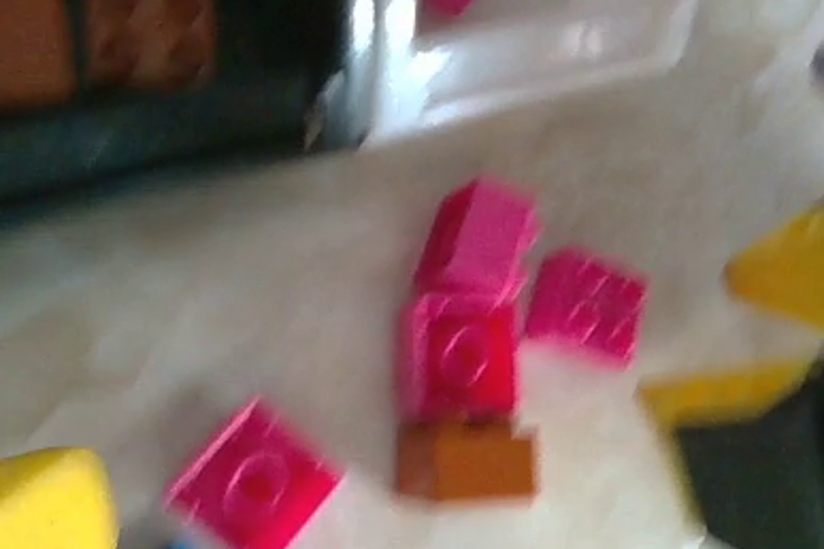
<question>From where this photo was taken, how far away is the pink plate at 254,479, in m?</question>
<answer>It's about 0.207 meters away.</answer>
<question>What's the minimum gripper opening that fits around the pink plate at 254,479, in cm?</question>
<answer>roughly 3.1 centimeters</answer>
